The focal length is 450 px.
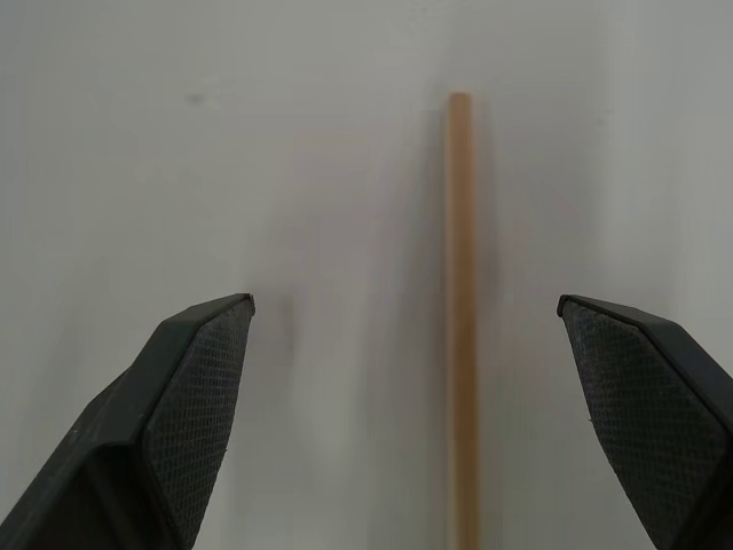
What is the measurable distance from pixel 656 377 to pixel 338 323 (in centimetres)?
6.6

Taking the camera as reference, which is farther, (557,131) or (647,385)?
(557,131)

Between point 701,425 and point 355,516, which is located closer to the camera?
point 701,425

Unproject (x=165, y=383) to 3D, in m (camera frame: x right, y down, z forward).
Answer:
(-0.028, 0.015, 0.063)

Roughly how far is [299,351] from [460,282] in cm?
4.3

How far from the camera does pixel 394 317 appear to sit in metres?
0.111

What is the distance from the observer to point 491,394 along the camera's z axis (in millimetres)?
104

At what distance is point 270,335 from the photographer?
0.110m

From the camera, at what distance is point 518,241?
0.113 meters

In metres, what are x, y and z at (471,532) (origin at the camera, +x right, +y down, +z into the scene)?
(0.024, 0.057, 0.101)

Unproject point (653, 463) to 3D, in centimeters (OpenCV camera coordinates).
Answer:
(4.5, 2.9, 7.0)

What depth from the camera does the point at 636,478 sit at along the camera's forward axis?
2.93 inches

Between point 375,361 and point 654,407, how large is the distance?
2.30 inches

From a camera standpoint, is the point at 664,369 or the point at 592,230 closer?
the point at 664,369

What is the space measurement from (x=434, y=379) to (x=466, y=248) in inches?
1.31

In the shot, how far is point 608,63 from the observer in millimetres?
127

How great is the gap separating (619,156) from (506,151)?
3.2cm

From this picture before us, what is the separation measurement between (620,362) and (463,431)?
0.130 feet

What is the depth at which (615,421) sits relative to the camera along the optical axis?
3.20 inches

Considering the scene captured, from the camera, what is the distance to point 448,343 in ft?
0.361

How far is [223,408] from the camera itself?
8.3 centimetres
